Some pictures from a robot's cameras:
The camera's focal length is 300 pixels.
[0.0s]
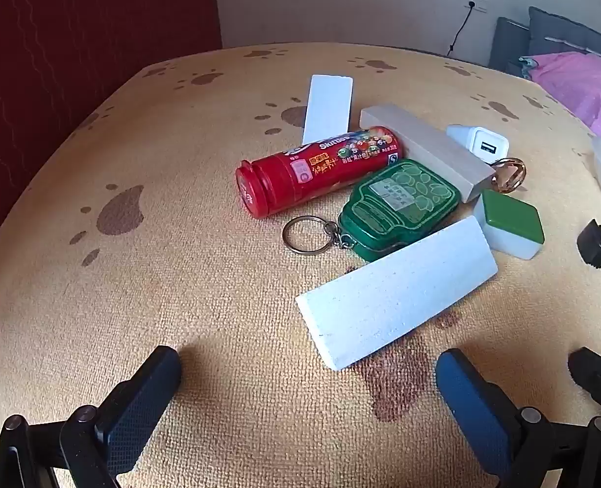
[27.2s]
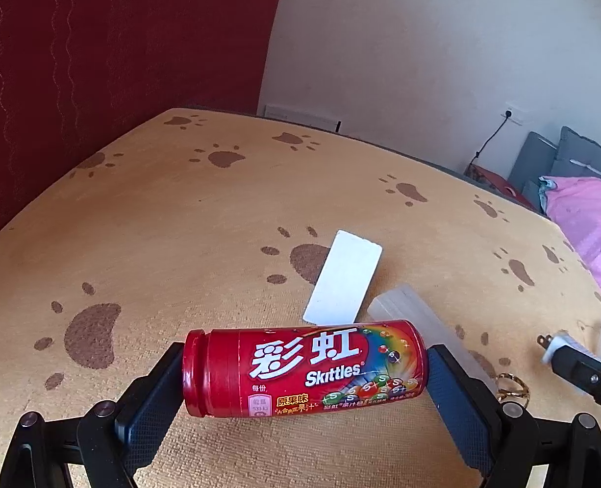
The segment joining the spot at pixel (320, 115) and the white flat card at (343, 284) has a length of 149.7 centimeters.
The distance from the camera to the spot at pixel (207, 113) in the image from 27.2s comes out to 42.9 centimeters.
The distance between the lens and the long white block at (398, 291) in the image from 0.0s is 10.6 centimeters.
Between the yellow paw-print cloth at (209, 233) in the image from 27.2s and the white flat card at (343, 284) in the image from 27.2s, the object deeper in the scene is the yellow paw-print cloth.
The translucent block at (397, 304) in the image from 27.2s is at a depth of 16.1 centimeters.
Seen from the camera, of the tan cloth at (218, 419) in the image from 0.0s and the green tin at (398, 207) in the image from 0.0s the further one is the green tin.
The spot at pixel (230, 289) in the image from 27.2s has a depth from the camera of 18.2 centimeters.
